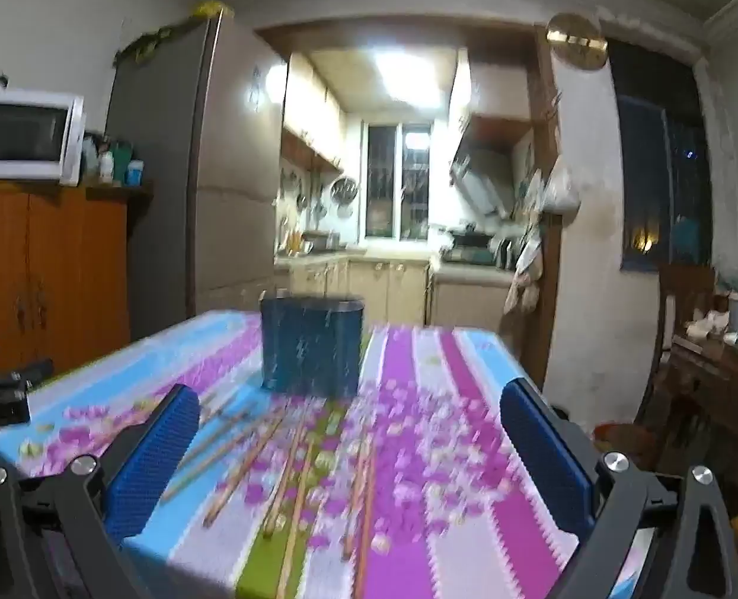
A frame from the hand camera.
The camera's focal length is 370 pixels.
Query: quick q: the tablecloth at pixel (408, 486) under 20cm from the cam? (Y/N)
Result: N
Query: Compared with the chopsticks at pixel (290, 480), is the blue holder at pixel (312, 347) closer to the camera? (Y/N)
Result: N
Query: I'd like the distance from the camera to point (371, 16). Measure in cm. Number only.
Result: 143
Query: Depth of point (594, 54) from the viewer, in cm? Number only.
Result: 127
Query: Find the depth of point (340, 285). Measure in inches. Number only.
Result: 122
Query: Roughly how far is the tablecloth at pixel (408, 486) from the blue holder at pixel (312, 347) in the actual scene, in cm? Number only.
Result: 24
